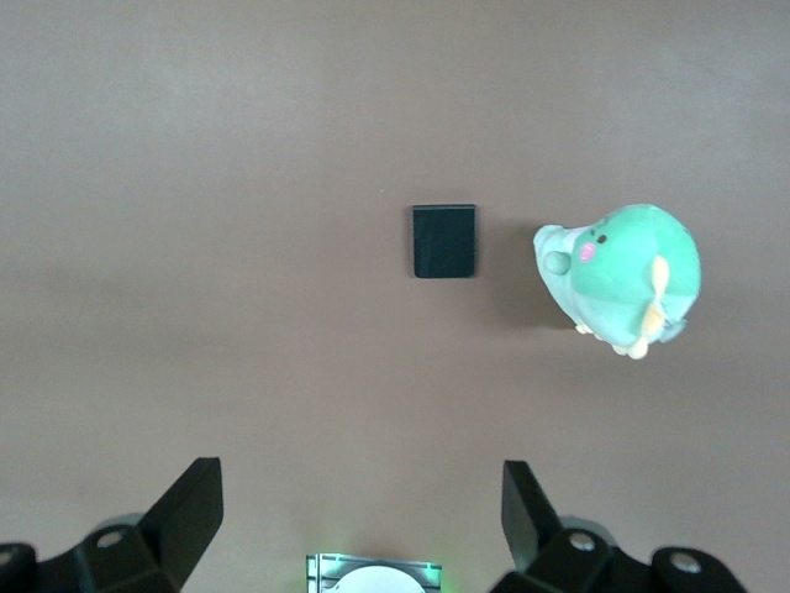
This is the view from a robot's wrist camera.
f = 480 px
How far off is the green plush dinosaur from the hand's fingertips in mm? Number only.
305
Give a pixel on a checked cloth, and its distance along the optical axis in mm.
no checked cloth in this image
